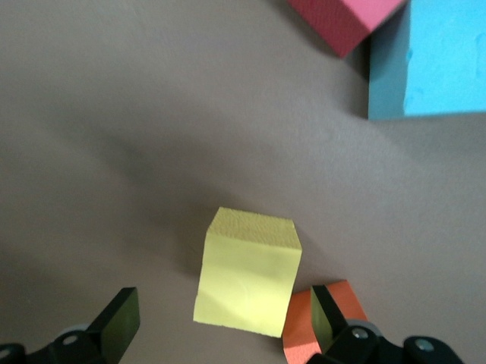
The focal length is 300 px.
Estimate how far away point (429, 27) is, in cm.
15.7
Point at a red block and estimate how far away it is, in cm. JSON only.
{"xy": [343, 22], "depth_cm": 17.3}
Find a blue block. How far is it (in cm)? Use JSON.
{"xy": [427, 71], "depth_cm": 16.0}
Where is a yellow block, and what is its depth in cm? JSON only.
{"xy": [252, 249], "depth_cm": 17.8}
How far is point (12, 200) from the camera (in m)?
0.246
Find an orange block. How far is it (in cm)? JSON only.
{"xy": [301, 345], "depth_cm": 18.7}
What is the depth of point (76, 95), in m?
0.230
